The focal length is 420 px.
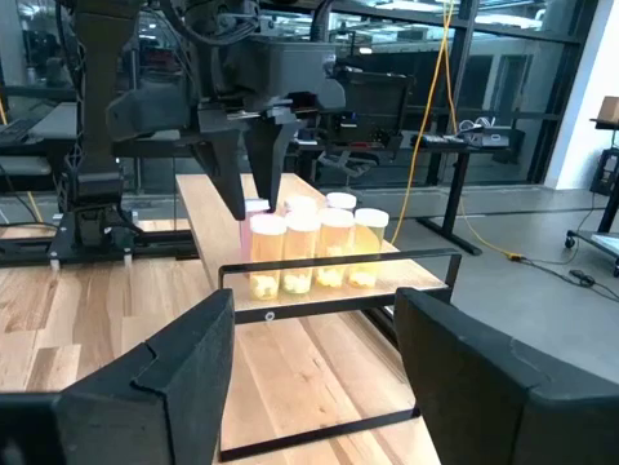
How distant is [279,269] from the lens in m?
0.296

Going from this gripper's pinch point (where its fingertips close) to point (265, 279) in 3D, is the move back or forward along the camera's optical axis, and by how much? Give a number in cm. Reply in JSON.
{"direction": "forward", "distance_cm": 19.5}

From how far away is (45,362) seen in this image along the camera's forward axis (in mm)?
425

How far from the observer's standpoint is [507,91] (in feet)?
14.725

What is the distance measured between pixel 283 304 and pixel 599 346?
2.365m

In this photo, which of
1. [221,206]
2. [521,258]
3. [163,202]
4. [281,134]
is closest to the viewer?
[281,134]

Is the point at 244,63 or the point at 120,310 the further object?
the point at 120,310

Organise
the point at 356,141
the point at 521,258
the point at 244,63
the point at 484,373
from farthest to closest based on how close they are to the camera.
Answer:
the point at 521,258
the point at 356,141
the point at 244,63
the point at 484,373

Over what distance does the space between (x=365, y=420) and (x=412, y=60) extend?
3.882 metres

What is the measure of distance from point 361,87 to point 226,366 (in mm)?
2361

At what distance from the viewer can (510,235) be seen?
348.8 centimetres

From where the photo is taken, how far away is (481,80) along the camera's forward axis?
433.0cm

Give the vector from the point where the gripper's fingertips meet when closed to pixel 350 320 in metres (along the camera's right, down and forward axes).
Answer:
(0.050, 0.100, 0.459)

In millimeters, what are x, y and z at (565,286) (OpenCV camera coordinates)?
(1602, 336, 2726)

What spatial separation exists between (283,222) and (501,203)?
14.921 feet

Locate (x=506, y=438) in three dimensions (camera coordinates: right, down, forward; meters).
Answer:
(0.029, 0.031, 0.065)

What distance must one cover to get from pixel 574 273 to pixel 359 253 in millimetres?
3076

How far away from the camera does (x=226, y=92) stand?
1.022ft

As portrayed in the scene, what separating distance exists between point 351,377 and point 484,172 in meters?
4.839

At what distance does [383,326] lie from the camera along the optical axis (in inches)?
21.84

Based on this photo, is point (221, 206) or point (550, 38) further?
point (550, 38)

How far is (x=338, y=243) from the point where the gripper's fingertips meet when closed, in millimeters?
218

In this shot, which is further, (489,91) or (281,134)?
(489,91)

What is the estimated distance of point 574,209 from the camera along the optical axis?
444.1 centimetres

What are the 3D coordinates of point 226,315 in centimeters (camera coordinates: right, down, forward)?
(-1.8, 1.8, 8.8)

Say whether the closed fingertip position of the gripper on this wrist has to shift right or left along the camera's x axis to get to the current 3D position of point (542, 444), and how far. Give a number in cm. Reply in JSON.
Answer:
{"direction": "right", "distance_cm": 2.8}

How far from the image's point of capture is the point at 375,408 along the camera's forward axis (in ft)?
1.389
